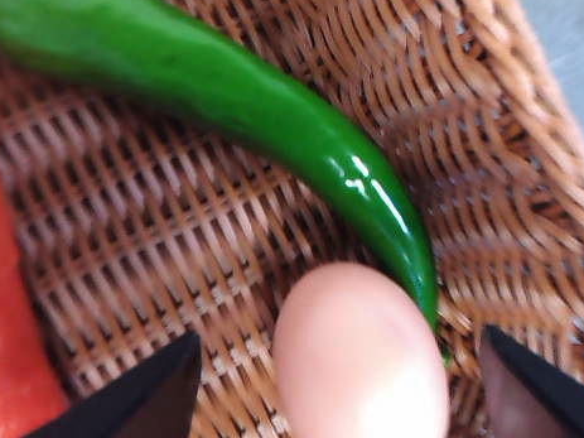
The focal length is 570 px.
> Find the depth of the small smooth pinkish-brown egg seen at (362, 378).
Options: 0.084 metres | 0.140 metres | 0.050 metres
0.140 metres
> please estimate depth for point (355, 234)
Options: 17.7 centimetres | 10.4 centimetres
17.7 centimetres
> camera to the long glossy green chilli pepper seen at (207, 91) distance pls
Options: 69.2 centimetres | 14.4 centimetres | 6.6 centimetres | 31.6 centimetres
14.4 centimetres
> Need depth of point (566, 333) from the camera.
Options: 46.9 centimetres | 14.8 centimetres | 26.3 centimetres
14.8 centimetres
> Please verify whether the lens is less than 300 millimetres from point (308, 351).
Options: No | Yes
Yes
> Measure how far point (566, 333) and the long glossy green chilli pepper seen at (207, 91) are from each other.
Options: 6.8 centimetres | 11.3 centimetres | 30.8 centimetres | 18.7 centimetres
11.3 centimetres
